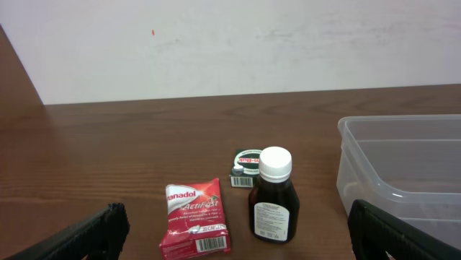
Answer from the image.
> Is the gripper currently to the right of the white cap, so that it must move left?
no
> If I want the fingers aimed exactly at the red Panadol pack, how do I shift them without going forward in mm?
left by 36 millimeters, down by 130 millimeters
> Given the gripper's current pointing direction, how far ahead of the fingertips is the red Panadol pack in mm?
94 millimeters
> Advance the TCP 200 millimeters along its approach direction: would it remain short of the white cap?
no
> You're trying to reach the container at 400,162. Move left or right?
right
> Along the gripper's forward direction, how far do the fingertips have left to the container at 400,162 in mm?
193 millimeters
